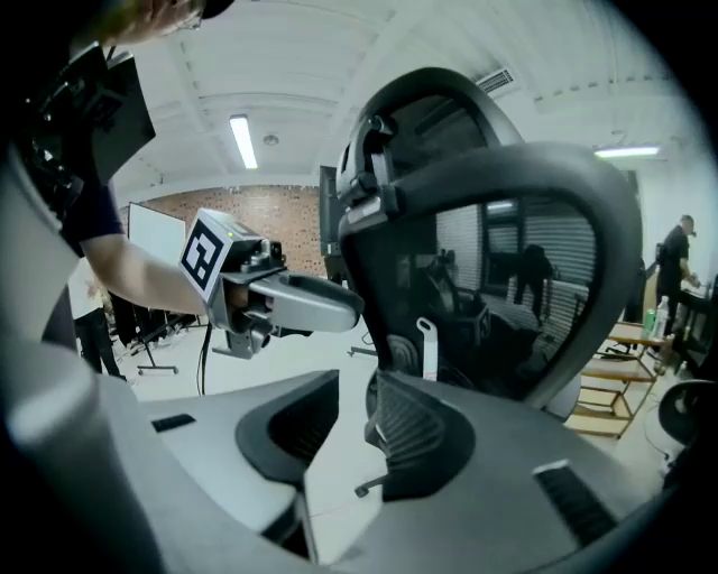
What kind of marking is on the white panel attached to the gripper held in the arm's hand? A black-and-white square code marker
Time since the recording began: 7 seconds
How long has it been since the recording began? It has been 7 seconds since the recording began.
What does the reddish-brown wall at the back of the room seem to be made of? It seems to be made of bricks.
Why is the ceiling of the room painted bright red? It isn't red; it's white.
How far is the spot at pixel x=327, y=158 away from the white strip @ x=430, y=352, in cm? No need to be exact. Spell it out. three hundred sixty-one centimetres
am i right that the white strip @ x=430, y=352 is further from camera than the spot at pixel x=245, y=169 no
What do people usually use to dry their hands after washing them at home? A towel
